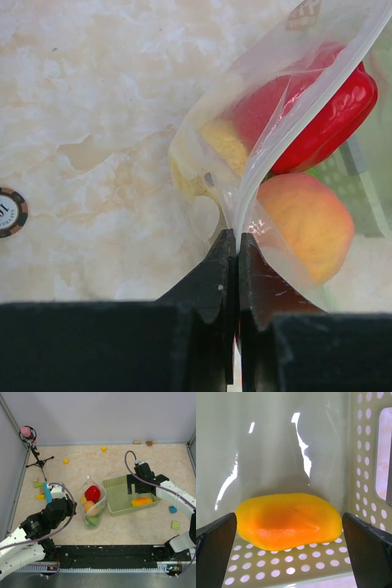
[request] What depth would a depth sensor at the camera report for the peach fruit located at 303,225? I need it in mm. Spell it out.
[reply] one hundred ninety-two millimetres
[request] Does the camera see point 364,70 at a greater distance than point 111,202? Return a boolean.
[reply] false
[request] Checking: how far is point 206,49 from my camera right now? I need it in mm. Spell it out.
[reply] three hundred fifty-nine millimetres
